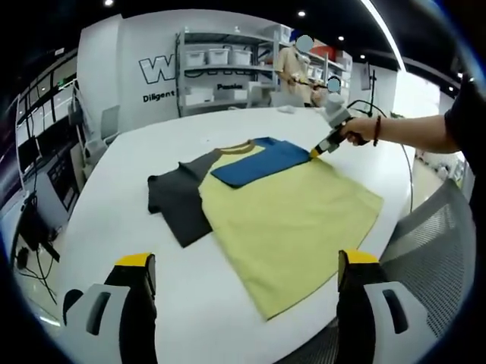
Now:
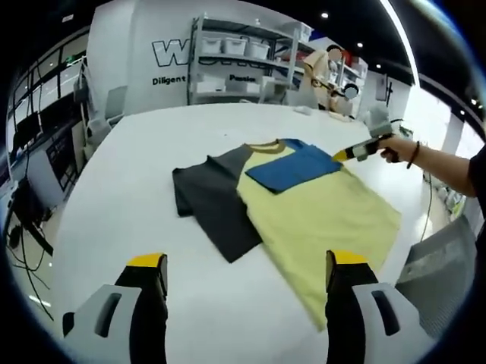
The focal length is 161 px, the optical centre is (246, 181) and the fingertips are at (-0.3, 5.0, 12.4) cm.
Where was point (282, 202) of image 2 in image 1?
[240, 196]
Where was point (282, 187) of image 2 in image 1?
[242, 182]
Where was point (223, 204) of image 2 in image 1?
[189, 204]
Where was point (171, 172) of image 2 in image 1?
[147, 179]
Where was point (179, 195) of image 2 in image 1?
[151, 199]
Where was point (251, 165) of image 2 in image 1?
[217, 166]
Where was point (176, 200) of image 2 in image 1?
[149, 204]
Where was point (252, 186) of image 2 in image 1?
[214, 184]
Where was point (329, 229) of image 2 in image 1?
[293, 218]
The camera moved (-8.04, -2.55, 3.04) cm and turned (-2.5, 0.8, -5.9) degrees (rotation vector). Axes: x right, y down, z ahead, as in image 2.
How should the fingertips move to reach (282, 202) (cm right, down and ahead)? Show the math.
In image 1: (240, 196)
Lens distortion: small
With the camera's turn undone = (240, 196) rotated by (2.5, -0.8, 5.9) degrees = (237, 188)
Parallax in x = 237 - 282 = -45 px
Pixels from centre = 237 - 246 = -9 px
Depth = (focal length * move right - pixels from centre * move ahead) / parallax = (161 * (-8.04) - (-9) * 3.04) / (-45) = (-1294.44 - (-27.36)) / (-45) = -1267.08 / (-45) = 28.2 cm
Right of the camera = (x - centre x) * depth / focal length = (282 - 246) * 28.2 / 161 = 6.3 cm
Down from the camera = (y - centre y) * depth / focal length = (202 - 181) * 28.2 / 161 = 3.7 cm
Offset = (right, down, depth) - fingertips = (6.3, 3.7, 28.2) - (-0.3, 5.0, 12.4) = (6.6, -1.3, 15.8) cm
Would closing now pinch that exact spot? no
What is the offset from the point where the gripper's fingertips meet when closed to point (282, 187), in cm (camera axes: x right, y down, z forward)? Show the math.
In image 1: (242, 182)
Lens distortion: small
With the camera's turn undone = (242, 182) rotated by (2.5, -0.8, 5.9) degrees = (240, 174)
Parallax in x = 240 - 282 = -42 px
Pixels from centre = 240 - 246 = -6 px
Depth = (focal length * move right - pixels from centre * move ahead) / parallax = (161 * (-8.04) - (-6) * 3.04) / (-42) = (-1294.44 - (-18.24)) / (-42) = -1276.2 / (-42) = 30.4 cm
Right of the camera = (x - centre x) * depth / focal length = (282 - 246) * 30.4 / 161 = 6.8 cm
Down from the camera = (y - centre y) * depth / focal length = (187 - 181) * 30.4 / 161 = 1.1 cm
Offset = (right, down, depth) - fingertips = (6.8, 1.1, 30.4) - (-0.3, 5.0, 12.4) = (7.1, -3.9, 18.0) cm
Would closing now pinch that exact spot? no
